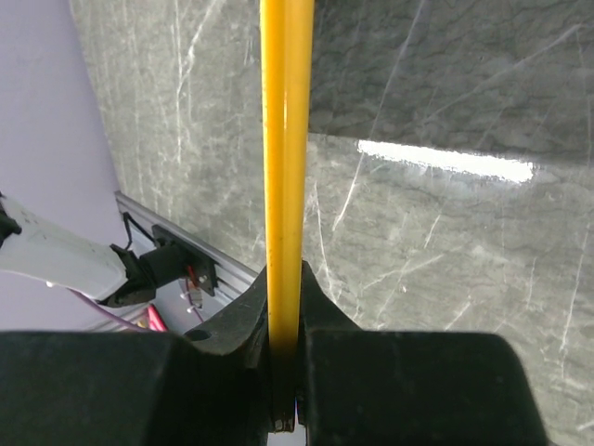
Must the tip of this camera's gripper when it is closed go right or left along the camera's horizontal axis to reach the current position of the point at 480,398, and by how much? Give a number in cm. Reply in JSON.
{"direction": "right", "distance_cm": 2.0}

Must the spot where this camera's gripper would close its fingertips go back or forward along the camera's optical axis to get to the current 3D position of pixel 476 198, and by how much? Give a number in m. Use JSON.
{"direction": "forward", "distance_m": 0.088}

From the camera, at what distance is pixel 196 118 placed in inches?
17.85

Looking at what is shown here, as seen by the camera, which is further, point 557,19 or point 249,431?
point 557,19

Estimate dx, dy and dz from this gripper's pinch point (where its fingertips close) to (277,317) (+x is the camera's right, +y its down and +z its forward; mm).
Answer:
(-1, 5, -62)

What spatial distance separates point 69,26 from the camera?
2.156 feet

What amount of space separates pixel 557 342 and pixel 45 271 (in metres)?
0.518

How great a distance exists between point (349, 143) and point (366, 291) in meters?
0.138

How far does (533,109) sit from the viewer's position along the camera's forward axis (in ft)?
0.649

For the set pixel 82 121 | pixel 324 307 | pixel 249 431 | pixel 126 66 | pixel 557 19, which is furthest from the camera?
pixel 82 121

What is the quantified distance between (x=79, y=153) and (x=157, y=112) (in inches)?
12.61

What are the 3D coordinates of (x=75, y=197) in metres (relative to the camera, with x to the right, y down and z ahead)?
(-0.477, -0.050, 0.753)

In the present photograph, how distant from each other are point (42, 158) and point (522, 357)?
2.684 feet

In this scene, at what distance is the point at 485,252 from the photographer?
0.245 meters

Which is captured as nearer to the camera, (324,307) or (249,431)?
(249,431)

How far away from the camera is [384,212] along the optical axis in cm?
29.4

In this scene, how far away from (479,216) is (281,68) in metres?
0.216

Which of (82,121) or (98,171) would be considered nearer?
(82,121)

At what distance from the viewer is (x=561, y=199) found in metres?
0.202

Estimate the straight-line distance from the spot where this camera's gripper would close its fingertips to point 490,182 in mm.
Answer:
151

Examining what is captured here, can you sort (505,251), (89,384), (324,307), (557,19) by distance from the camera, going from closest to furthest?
(89,384) < (324,307) < (557,19) < (505,251)

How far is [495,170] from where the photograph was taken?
0.223 metres

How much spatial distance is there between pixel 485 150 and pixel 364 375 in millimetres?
226

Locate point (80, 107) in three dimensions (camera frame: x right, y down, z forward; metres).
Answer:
(-0.439, -0.223, 0.707)

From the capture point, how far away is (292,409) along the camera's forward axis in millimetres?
60

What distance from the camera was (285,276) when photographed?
83mm

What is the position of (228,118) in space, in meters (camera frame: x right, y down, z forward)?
(-0.084, -0.114, 0.403)
